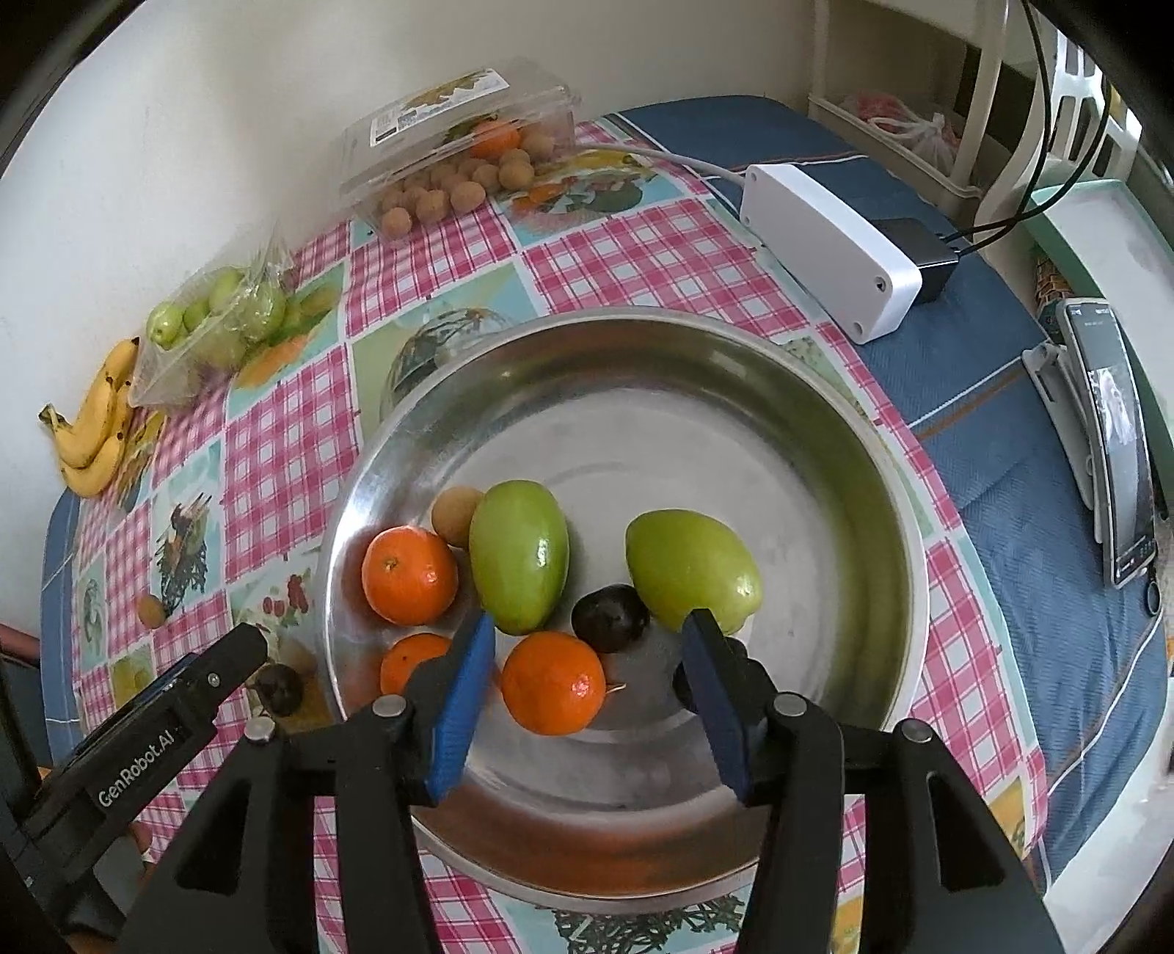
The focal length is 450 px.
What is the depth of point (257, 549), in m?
0.212
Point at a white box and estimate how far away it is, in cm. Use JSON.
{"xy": [829, 249], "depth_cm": 17.2}
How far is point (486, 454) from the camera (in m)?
0.198
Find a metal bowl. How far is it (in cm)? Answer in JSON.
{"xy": [734, 410], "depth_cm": 18.0}
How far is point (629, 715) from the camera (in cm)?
15.6
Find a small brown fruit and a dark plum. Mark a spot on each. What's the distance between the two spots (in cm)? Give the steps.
Small brown fruit: at (453, 514), depth ≈ 17.4 cm
Dark plum: at (608, 618), depth ≈ 14.8 cm
Gap in the image plane ≈ 6.9 cm
Depth gap = 17.4 − 14.8 = 2.6 cm
Straight-line distance = √(gap in the image plane² + depth gap²) = √(6.9² + 2.6²) = 7.4 cm
